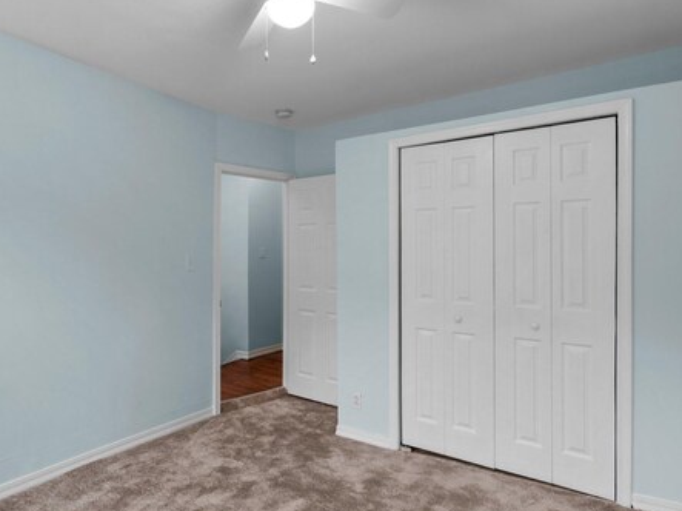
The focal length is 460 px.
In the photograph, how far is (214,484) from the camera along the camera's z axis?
2.60m

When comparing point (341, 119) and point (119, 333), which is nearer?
point (119, 333)

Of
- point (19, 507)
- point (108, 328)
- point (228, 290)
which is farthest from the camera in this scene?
point (228, 290)

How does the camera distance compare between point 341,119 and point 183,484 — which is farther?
point 341,119

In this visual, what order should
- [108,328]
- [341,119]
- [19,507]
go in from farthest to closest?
[341,119]
[108,328]
[19,507]

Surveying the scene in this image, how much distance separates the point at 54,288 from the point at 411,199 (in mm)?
2282

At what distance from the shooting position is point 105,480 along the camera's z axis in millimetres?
2576

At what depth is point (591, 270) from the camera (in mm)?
2594

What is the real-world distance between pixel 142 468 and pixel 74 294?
1137 millimetres

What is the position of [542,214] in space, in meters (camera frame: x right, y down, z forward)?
(1.11, -0.23, 2.71)

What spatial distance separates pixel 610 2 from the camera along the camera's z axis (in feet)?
7.74

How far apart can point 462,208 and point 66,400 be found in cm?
268

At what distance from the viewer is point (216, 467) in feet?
9.22

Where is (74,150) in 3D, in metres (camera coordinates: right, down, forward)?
(-1.64, -0.65, 2.70)

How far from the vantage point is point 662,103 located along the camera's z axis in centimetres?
241

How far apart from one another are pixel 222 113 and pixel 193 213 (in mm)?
914

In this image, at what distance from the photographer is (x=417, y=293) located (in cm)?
311

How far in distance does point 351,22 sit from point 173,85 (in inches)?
56.6

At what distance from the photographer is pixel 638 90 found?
2.45m

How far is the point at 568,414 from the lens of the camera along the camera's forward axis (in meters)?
2.66

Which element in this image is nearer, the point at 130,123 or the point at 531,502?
the point at 531,502

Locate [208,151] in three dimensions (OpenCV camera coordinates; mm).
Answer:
(-1082, -846, 3671)

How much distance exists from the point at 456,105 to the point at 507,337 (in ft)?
6.21
